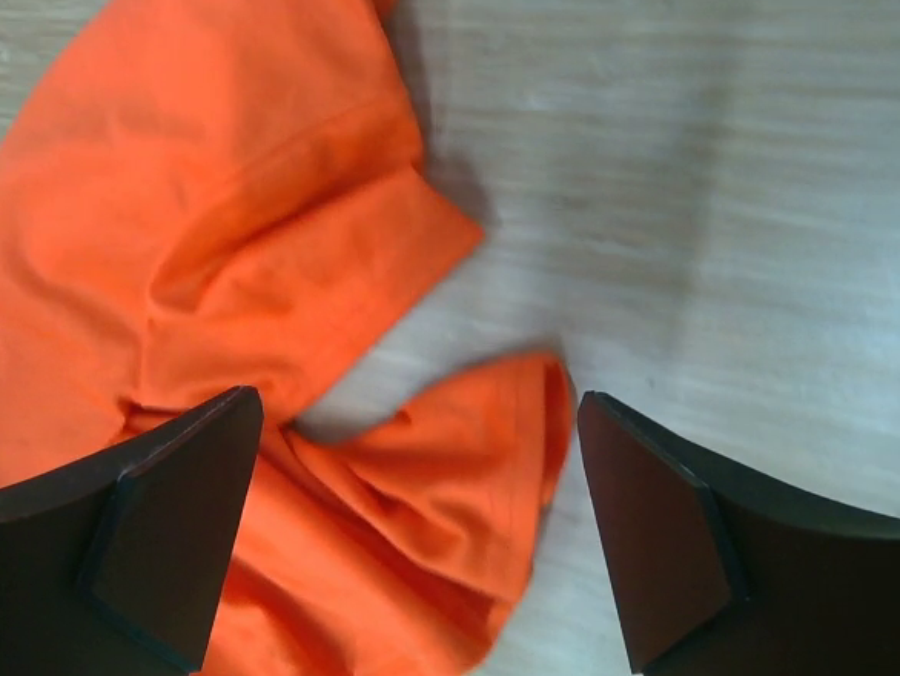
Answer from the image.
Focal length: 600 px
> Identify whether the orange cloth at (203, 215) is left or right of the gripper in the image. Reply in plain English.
Hmm, left.
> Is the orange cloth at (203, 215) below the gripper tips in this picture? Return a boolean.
False.
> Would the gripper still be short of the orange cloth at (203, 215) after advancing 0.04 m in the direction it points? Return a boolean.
true
